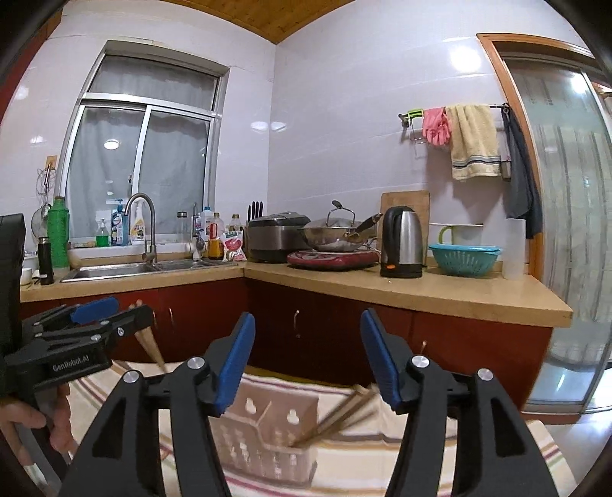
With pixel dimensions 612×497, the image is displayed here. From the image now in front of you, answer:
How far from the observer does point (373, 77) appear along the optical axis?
1062mm

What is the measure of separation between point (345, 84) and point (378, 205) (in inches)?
33.77

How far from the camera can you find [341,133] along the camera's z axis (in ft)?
4.17

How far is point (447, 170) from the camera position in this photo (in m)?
0.89

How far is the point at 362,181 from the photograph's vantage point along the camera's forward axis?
1212mm

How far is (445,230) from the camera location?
2.567 ft

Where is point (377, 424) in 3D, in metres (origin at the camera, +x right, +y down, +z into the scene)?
(0.127, 0.301, 0.334)

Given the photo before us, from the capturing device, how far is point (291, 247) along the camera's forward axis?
111.2 centimetres

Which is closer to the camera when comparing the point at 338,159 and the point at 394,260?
the point at 394,260

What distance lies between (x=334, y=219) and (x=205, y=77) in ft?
5.83

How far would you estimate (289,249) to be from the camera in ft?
3.62

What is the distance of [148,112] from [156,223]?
0.79 meters

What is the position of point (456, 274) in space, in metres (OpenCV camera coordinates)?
(0.534, 0.058, 0.719)

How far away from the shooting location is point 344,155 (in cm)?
127.7

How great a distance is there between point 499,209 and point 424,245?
0.40 metres

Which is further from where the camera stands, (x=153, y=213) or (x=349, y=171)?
(x=349, y=171)

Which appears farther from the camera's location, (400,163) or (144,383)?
(400,163)

